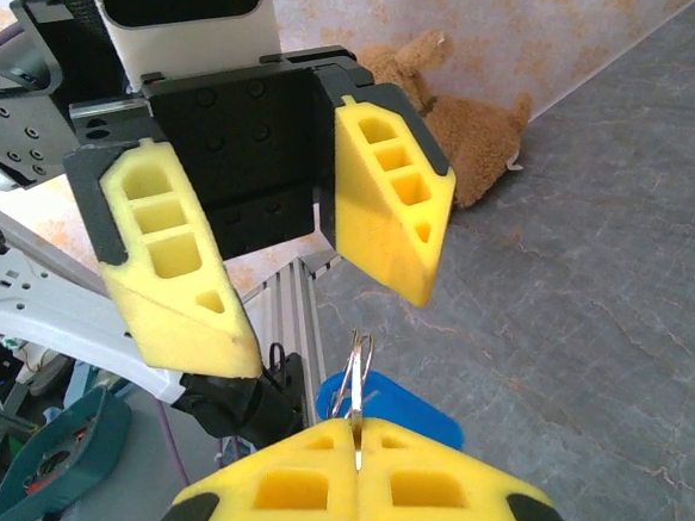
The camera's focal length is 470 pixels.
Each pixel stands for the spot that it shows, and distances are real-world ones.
How long would a straight line from point [614, 78] to point [154, 485] be?
That's roughly 797 mm.
Say how far point [320, 482] is from point [368, 322].
I'd say 503 mm.
Say the depth of point [154, 485].
Point [154, 485] sits about 625 mm away.
Camera distance of point [614, 78]?
570 mm from the camera.
Which one's nearer, point [320, 482] or point [434, 156]?
Point [320, 482] sits closer.
Need depth of point [115, 509] from the camera.
I'd say 646 mm.
